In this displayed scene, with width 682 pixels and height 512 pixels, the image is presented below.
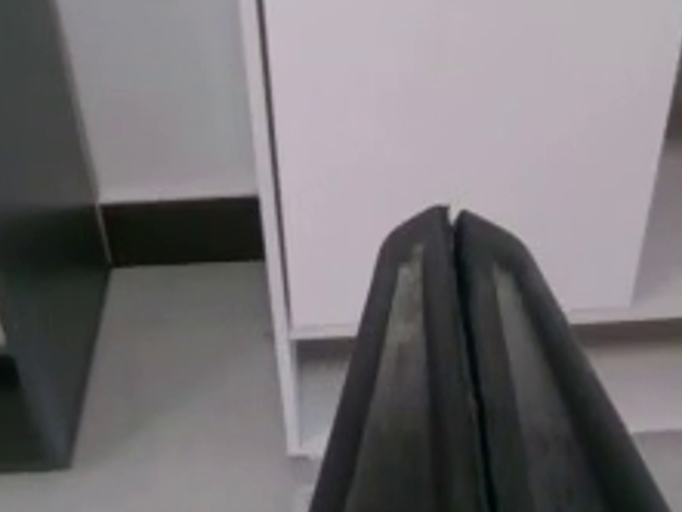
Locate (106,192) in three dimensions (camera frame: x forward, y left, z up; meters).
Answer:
(0.896, 0.205, 0.055)

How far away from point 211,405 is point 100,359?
11.4 centimetres

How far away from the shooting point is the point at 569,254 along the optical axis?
2.117 feet

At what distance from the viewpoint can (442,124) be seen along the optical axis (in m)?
0.58

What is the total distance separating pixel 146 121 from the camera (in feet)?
2.82

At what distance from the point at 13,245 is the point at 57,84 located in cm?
17.3

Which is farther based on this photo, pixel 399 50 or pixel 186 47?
pixel 186 47

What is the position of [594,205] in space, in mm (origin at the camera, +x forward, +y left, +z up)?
(622, -158, 31)

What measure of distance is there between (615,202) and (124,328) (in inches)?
17.57

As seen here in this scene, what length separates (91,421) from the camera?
0.79 m

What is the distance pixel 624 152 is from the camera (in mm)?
599

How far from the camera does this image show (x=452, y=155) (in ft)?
1.96

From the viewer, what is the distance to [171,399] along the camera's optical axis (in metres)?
0.81

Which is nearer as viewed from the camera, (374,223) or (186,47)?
(374,223)

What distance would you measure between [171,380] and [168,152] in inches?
7.80

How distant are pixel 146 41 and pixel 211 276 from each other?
221mm

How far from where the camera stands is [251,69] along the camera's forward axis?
0.56 metres

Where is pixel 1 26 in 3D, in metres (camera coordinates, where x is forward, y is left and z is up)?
(0.672, 0.221, 0.150)

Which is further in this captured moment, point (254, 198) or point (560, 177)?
point (254, 198)

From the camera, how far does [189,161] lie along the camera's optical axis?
883 millimetres

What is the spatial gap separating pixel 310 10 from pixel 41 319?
314 millimetres
